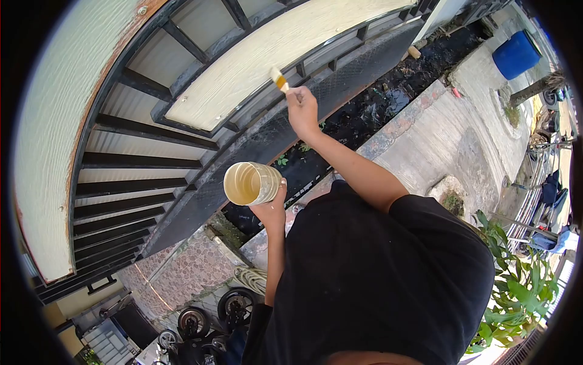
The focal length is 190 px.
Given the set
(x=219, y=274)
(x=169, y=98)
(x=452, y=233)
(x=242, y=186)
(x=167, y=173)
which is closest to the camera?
(x=452, y=233)

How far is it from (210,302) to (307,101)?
7.660ft

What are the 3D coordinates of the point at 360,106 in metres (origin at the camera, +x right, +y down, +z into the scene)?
(0.592, -0.742, 1.646)

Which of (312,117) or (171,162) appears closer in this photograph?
(312,117)

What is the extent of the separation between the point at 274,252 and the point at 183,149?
0.435 metres

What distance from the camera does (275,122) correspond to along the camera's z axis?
767 millimetres

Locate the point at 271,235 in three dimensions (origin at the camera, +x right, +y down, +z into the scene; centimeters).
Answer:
(-6.6, 12.4, 43.1)

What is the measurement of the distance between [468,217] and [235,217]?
232.6 cm

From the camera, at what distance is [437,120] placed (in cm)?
128.7

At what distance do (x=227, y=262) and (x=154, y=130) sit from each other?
4.995 feet

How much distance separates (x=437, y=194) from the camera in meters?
1.237

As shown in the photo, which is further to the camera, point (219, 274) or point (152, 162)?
point (219, 274)

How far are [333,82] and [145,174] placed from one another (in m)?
0.843

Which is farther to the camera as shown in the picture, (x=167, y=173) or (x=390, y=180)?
(x=167, y=173)

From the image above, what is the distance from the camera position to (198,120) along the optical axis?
0.414 meters

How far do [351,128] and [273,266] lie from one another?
5.113ft

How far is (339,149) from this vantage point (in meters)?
0.405

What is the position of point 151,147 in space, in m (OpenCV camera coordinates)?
(-0.407, -0.097, 0.391)

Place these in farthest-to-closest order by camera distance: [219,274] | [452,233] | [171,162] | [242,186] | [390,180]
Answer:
[219,274]
[171,162]
[242,186]
[390,180]
[452,233]

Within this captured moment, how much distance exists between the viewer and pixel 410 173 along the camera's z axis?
1348 mm

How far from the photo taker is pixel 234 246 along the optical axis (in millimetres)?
1551

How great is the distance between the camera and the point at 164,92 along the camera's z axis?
0.839ft

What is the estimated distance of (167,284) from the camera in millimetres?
1705
